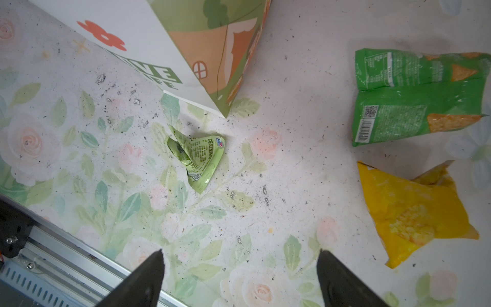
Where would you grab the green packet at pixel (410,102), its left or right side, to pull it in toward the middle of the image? Left
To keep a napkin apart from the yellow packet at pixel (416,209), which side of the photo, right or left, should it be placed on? Left
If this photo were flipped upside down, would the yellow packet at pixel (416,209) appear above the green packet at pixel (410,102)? Yes
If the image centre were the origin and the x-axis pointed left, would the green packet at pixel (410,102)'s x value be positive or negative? Negative
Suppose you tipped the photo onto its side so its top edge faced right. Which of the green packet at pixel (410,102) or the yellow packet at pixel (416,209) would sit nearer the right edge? The green packet
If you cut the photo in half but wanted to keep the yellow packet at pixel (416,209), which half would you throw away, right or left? Left
